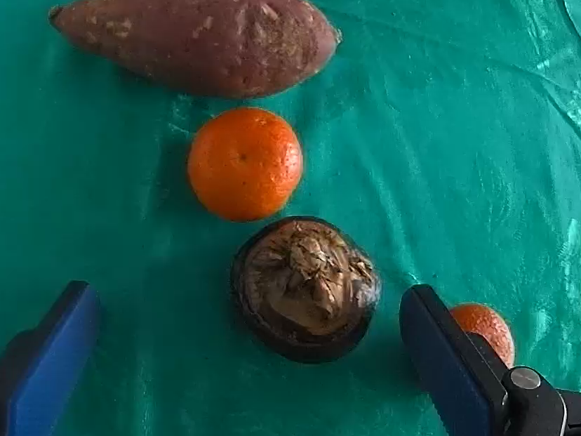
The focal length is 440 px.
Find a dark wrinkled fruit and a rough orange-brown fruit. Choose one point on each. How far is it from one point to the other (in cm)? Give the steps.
Dark wrinkled fruit: at (305, 287), depth ≈ 10.8 cm
Rough orange-brown fruit: at (246, 157), depth ≈ 12.0 cm
Gap in the image plane ≈ 3.7 cm
Depth gap = 12.0 - 10.8 = 1.2 cm
Distance = sqrt(gap in the image plane^2 + depth gap^2) = sqrt(3.7^2 + 1.2^2) = 3.9 cm
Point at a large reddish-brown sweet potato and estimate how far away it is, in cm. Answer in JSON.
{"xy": [231, 36], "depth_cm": 12.1}
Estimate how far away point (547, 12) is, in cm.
21.6
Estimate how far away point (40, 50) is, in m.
0.15
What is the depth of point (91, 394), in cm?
11.2
